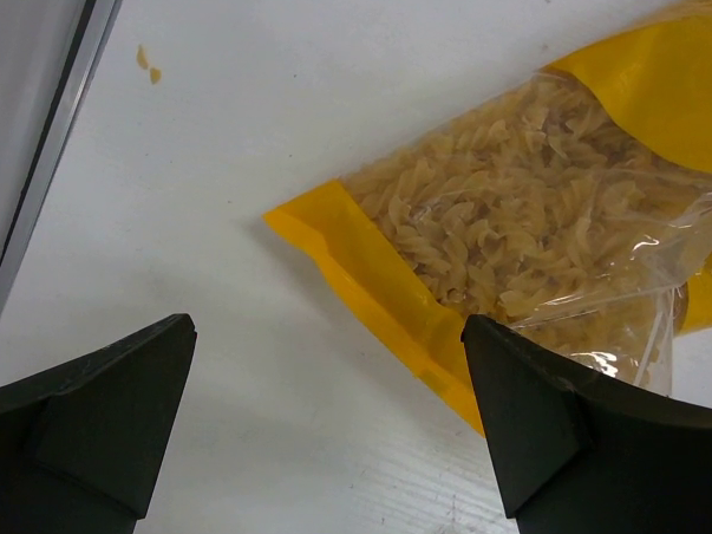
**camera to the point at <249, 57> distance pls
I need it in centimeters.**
22.7 cm

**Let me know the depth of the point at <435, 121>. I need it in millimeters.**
227 mm

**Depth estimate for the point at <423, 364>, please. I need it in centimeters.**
18.5 cm

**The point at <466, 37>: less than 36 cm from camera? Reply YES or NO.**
YES

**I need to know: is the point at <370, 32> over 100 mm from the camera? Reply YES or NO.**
YES

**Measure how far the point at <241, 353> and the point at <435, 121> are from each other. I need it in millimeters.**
148 mm

